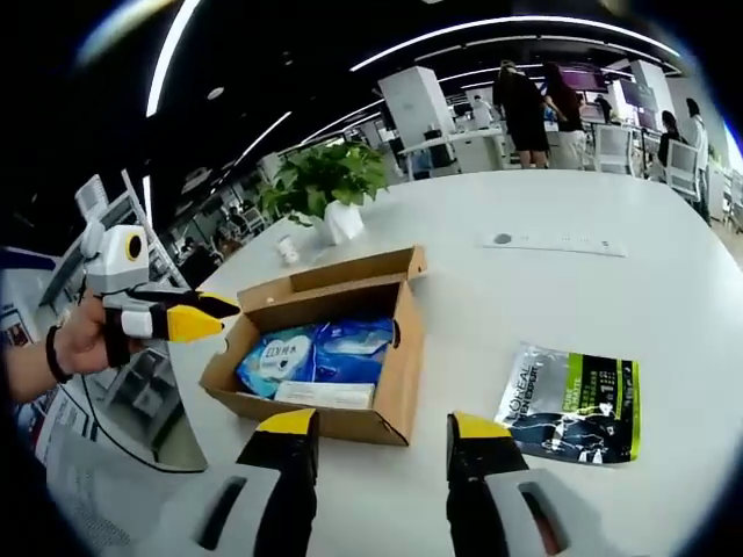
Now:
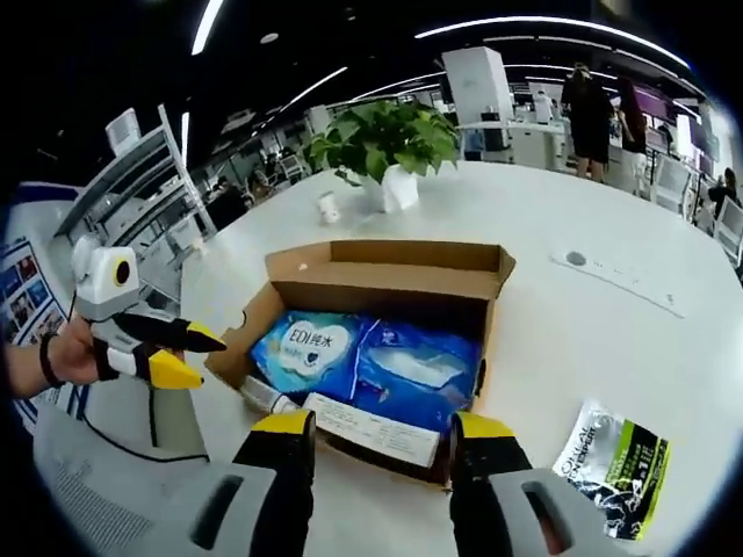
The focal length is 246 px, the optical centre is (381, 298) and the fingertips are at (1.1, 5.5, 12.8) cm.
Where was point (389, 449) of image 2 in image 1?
[338, 404]
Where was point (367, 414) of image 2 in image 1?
[321, 385]
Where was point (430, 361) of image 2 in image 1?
[367, 340]
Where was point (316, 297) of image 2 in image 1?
[281, 318]
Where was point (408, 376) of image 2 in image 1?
[350, 352]
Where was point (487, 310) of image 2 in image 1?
[399, 289]
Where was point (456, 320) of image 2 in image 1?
[382, 306]
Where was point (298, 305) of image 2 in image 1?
[269, 329]
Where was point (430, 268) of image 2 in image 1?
[366, 279]
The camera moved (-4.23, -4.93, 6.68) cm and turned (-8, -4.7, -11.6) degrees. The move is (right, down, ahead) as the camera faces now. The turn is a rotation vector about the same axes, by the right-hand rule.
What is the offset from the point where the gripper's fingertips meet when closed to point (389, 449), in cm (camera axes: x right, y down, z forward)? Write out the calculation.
In image 1: (338, 404)
Lens distortion: too large to triangulate
Estimated depth ≈ 15.0 cm
Right of the camera ≈ 0.6 cm
Down from the camera ≈ 10.7 cm
From the fingertips = (right, down, depth) − fingertips = (0.6, 10.7, 15.0) − (1.1, 5.5, 12.8) = (-0.5, 5.2, 2.2) cm
Between the fingers? no
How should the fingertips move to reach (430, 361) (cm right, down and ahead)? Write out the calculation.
In image 1: (367, 340)
Lens distortion: small
Without the rotation = (367, 340) rotated by (8, 4.7, 11.6) degrees = (383, 304)
Parallax in y = 304 − 361 = -57 px
Pixels from centre = 304 − 298 = 6 px
Depth = (focal length × move down − pixels from centre × move ahead) / parallax = (246 × (-4.93) − 6 × 6.68) / (-57) = (-1212.78 − 40.08) / (-57) = -1252.86 / (-57) = 22.0 cm
Right of the camera ≈ 4.5 cm
Down from the camera ≈ 5.8 cm
From the fingertips = (right, down, depth) − fingertips = (4.5, 5.8, 22.0) − (1.1, 5.5, 12.8) = (3.4, 0.3, 9.2) cm
Between the fingers? no
